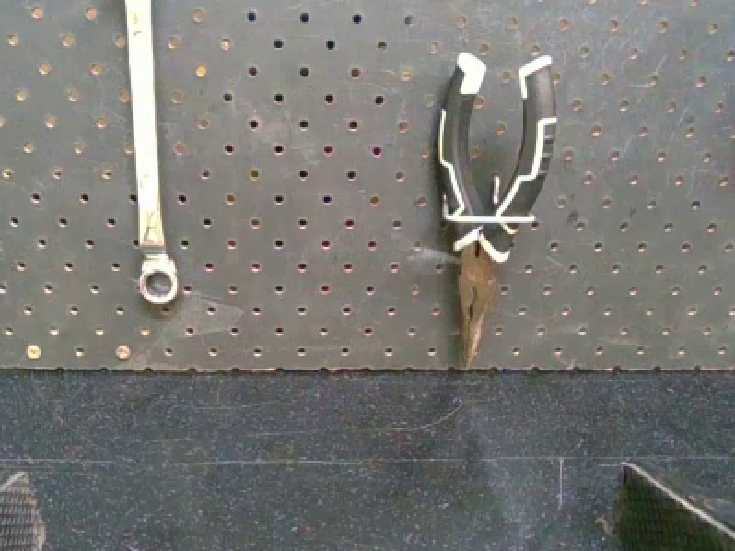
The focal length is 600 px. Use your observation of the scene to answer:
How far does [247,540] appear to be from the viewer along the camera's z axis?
253 millimetres

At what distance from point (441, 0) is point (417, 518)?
9.70 inches

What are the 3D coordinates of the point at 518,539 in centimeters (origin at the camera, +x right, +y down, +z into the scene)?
(6.6, 11.7, 26.9)

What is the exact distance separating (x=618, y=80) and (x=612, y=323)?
13.9 centimetres

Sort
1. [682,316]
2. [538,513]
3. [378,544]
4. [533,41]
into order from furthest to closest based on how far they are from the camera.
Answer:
[682,316]
[533,41]
[538,513]
[378,544]

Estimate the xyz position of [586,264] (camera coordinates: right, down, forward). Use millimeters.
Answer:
(124, -6, 354)

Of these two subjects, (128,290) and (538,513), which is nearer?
(538,513)

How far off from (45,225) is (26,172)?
2.9cm

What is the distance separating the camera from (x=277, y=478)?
285mm

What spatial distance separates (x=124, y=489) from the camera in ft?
0.885

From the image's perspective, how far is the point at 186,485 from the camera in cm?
27.6

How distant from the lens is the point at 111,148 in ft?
0.983

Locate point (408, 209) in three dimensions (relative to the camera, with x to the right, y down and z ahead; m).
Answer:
(0.021, -0.036, 0.330)

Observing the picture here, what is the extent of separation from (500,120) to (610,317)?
0.137m

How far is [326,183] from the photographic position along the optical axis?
320 millimetres

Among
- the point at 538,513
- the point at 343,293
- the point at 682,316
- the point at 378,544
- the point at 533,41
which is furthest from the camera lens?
the point at 682,316

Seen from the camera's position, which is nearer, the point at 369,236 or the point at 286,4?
the point at 286,4

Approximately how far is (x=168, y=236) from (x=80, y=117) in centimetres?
7.5

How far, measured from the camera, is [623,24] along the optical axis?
0.312 meters

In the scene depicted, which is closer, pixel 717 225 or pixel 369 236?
pixel 369 236

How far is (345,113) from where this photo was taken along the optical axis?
1.015 feet

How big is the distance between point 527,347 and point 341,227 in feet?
0.444

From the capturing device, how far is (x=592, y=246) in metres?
0.350
